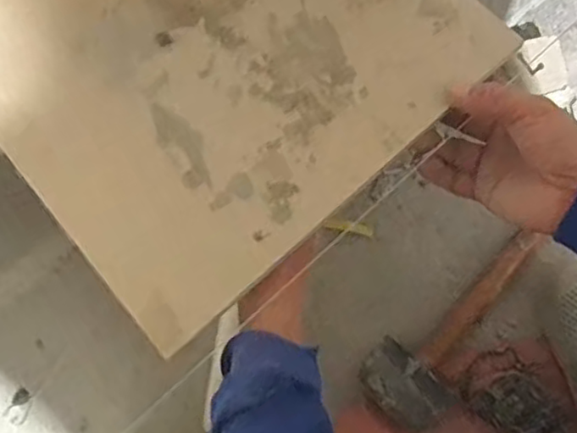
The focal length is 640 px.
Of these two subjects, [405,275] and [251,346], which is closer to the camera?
[251,346]

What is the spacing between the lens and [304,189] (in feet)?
1.310

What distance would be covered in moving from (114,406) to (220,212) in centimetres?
46.6

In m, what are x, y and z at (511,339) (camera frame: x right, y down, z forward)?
(0.259, 0.142, 0.729)

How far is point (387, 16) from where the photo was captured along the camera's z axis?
41.9 centimetres

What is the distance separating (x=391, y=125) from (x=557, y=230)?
0.121 meters

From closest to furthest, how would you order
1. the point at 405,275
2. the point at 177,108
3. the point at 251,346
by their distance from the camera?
the point at 251,346
the point at 177,108
the point at 405,275

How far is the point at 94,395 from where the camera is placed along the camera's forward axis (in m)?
0.799

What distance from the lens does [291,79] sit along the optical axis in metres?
0.418

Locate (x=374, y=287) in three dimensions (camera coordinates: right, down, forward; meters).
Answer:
(0.108, 0.085, 0.786)

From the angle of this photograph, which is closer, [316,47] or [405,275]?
[316,47]

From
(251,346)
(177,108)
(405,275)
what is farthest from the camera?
(405,275)

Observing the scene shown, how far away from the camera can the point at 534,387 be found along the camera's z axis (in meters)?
0.673

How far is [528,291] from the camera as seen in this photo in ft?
2.367

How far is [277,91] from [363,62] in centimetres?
6.0

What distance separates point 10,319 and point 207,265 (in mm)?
506

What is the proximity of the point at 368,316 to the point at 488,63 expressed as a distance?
44.5 centimetres

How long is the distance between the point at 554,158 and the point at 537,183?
0.065 feet

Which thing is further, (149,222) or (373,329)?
(373,329)

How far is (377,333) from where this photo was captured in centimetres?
78.3

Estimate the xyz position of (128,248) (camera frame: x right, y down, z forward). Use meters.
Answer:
(-0.091, 0.017, 0.403)

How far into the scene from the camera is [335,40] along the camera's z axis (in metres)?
0.422

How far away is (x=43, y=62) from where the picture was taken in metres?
0.445
